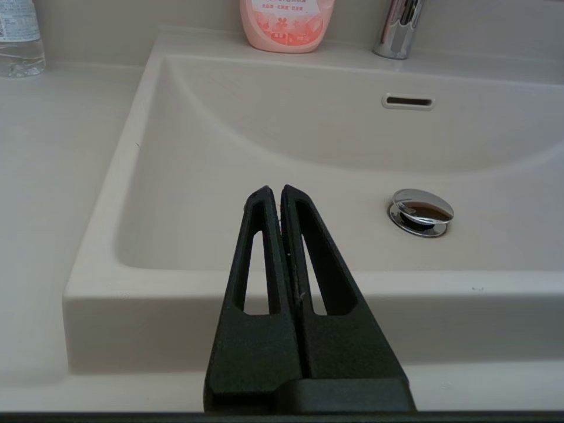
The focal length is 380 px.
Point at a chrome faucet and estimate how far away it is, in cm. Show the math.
Pixel: (398, 46)
Opposite edges: (384, 22), (415, 32)
Apparent size = √((415 - 384)² + (32 - 22)²) = 33 px
Physical size ≈ 4.0 cm
Distance from the camera = focal length · physical size / apparent size = 380 · 4.0 / 33 = 46.1 cm
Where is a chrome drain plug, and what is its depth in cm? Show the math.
Pixel: (421, 213)
Opposite edges: (391, 198), (447, 226)
Apparent size = √((447 - 391)² + (226 - 198)²) = 63 px
Physical size ≈ 6.4 cm
Distance from the camera = focal length · physical size / apparent size = 380 · 6.4 / 63 = 38.6 cm
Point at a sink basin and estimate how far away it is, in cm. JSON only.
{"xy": [492, 295], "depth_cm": 16.7}
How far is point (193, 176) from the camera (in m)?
0.377
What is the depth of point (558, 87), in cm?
46.2
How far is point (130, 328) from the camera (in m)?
0.166
